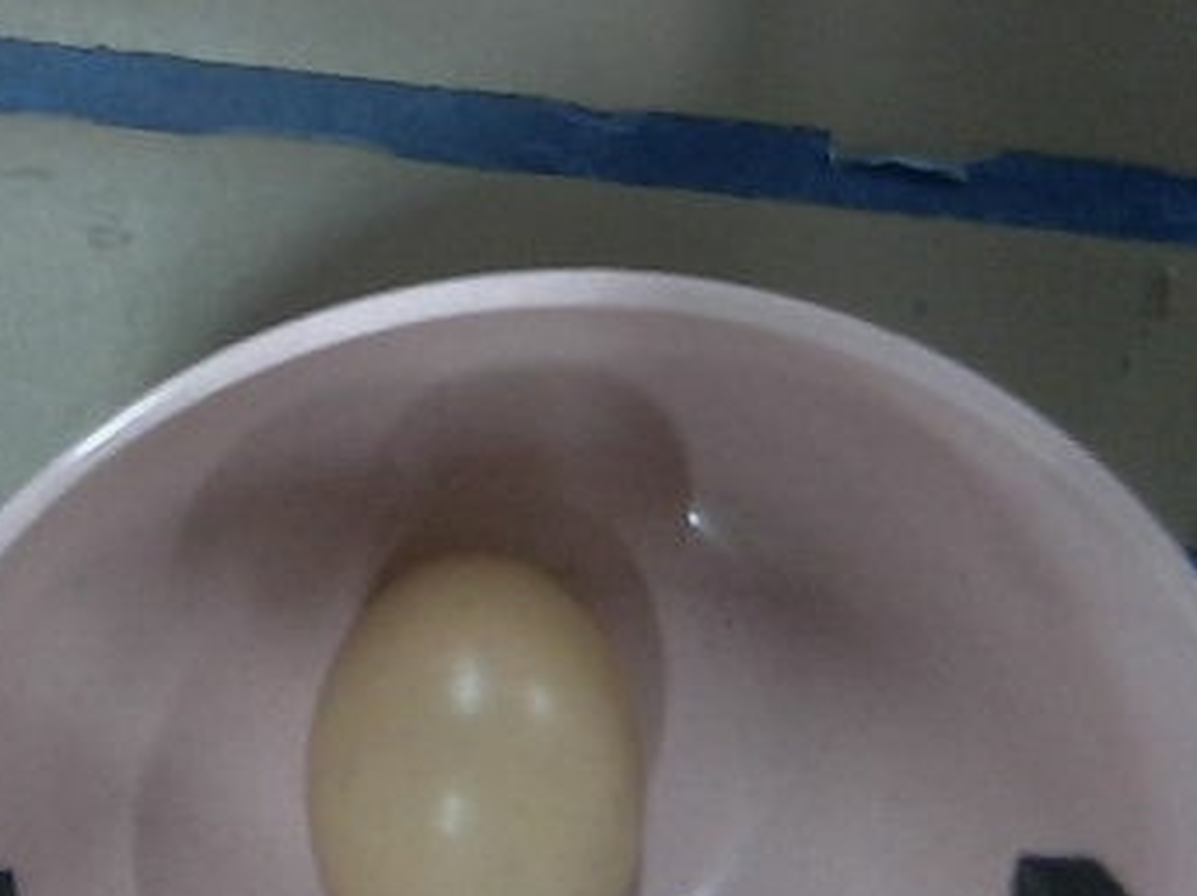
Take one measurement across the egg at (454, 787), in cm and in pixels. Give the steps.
Physical span ≈ 4.1 cm
Endpoints: (309, 787), (642, 787)
Apparent span = 642 - 309 = 333 px
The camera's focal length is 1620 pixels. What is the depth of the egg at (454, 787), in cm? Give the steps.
Depth = focal length · physical span / apparent span = 1620 · 4.1 / 333 = 19.9 cm
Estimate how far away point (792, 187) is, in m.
0.21
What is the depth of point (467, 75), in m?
0.21
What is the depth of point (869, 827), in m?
0.21
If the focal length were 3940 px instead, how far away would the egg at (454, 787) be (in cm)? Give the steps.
Depth = focal length · physical span / apparent span = 3940 · 4.1 / 333 = 48.5 cm
